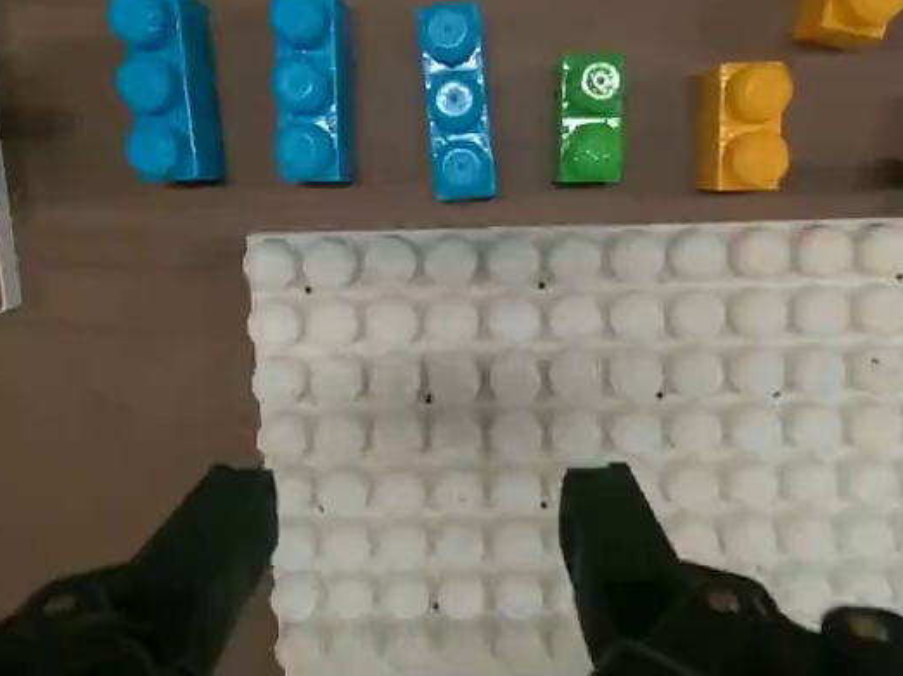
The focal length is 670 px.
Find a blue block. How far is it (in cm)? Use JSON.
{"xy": [166, 80], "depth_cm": 31.8}
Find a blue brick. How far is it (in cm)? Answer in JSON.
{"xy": [308, 18], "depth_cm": 31.2}
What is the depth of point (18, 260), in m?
0.388
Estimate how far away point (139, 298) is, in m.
0.388
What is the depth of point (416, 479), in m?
0.362
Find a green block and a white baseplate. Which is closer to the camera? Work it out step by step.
Green block: pixel (592, 78), depth: about 30.9 cm
White baseplate: pixel (774, 372), depth: about 34.5 cm
Comparison: 30.9 < 34.5
Answer: green block
